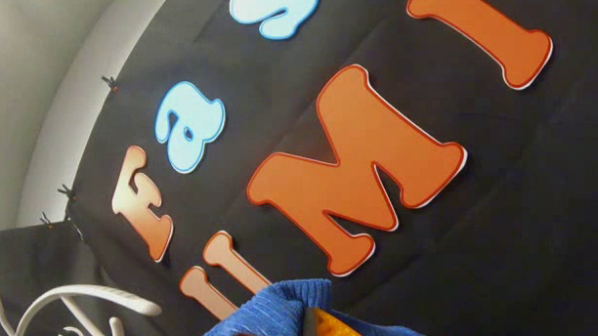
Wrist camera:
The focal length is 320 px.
Prompt: In this image, is point [513, 264] over 10 in away from the camera?
Response: yes

Prompt: For point [213, 5] and point [384, 282], whose distance to the camera is larger? Reply in plain English.
Response: The farther one is point [213, 5].

Prompt: Could you tell me how far apart point [113, 234] and point [213, 5] really are? Reply in plain English.
Response: The distance is about 35 in.

Prompt: which of point [113, 234] and point [409, 159] does the camera see from farther away
Reply in plain English.
Response: Looks like point [113, 234].

Prompt: Can you tell me whether point [167, 63] or point [384, 200] is closer to the camera? Reply in plain English.
Response: Point [384, 200] is closer.

Prompt: Kindly provide the distance between point [409, 159] and point [167, 63]. Reply in plain English.
Response: It's about 30 in.

Prompt: If you stretched a string from point [384, 282] straight to point [384, 200], how long would it be? Reply in plain English.
Response: Approximately 8 in.

